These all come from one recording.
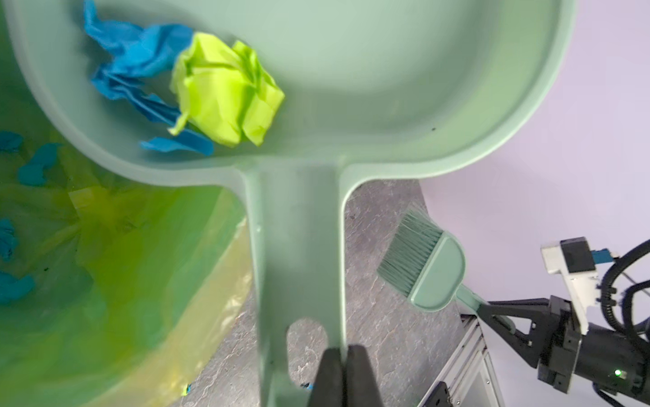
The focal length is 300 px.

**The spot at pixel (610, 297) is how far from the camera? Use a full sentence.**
The spot at pixel (610, 297) is at a depth of 0.323 m.

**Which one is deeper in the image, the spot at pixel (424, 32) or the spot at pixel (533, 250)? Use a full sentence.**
For the spot at pixel (533, 250) versus the spot at pixel (424, 32), the deeper object is the spot at pixel (533, 250).

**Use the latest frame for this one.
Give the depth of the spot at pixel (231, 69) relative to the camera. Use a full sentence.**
Seen from the camera, the spot at pixel (231, 69) lies at a depth of 0.096 m.

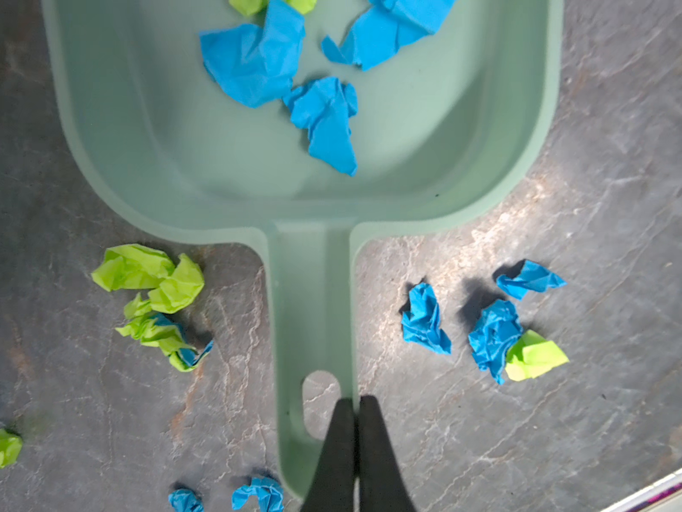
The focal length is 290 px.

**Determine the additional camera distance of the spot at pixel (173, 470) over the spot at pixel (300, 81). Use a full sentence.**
From the viewpoint, the spot at pixel (173, 470) is farther than the spot at pixel (300, 81) by approximately 0.095 m.

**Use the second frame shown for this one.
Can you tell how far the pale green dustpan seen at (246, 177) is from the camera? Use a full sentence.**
Seen from the camera, the pale green dustpan seen at (246, 177) lies at a depth of 0.119 m.

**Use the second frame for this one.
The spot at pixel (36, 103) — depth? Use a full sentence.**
Seen from the camera, the spot at pixel (36, 103) lies at a depth of 0.132 m.

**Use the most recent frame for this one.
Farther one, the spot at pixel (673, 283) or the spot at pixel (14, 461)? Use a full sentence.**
Of the spot at pixel (673, 283) and the spot at pixel (14, 461), the more distant from the viewpoint is the spot at pixel (14, 461).

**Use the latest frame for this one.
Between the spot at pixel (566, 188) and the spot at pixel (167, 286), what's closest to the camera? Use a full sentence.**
Between the spot at pixel (167, 286) and the spot at pixel (566, 188), the nearer to the camera turns out to be the spot at pixel (566, 188).

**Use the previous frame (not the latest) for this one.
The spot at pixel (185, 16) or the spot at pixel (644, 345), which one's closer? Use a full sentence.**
The spot at pixel (644, 345) and the spot at pixel (185, 16) differ in depth, and the closer of them is the spot at pixel (185, 16).

